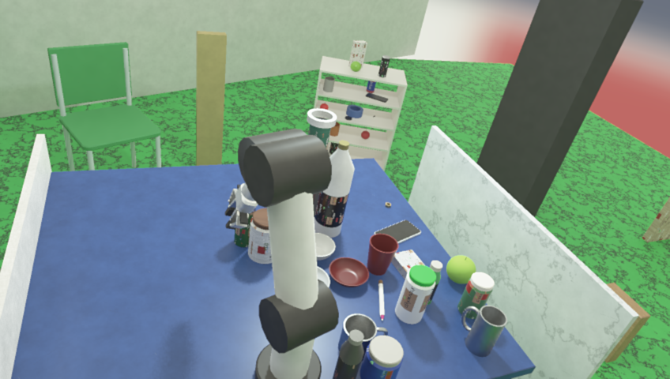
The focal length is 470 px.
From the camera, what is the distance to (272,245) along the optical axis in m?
0.870

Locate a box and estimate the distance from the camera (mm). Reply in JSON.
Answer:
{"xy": [405, 261], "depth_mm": 1385}

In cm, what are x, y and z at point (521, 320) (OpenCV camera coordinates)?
(61.3, 42.9, 155.2)

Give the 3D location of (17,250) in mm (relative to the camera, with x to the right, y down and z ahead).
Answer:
(-705, 136, 1052)

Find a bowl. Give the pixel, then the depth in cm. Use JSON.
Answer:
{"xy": [348, 272], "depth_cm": 134.6}

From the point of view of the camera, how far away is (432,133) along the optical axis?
77.01 inches

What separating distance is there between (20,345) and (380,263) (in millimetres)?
863

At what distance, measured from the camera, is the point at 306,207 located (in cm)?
84.2

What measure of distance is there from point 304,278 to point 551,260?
897 mm

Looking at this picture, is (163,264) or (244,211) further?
(163,264)

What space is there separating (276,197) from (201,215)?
0.729m

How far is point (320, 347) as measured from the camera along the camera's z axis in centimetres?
112.3

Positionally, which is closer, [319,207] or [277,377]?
[277,377]

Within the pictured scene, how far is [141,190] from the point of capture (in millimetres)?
1501

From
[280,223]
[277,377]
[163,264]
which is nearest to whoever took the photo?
[280,223]

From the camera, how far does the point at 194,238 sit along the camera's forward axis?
4.465 ft

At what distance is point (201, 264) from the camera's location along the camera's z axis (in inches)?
50.33

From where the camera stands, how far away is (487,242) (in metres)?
1.686

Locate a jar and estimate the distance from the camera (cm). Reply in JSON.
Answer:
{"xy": [382, 358], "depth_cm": 100.1}

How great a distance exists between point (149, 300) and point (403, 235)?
0.775 meters
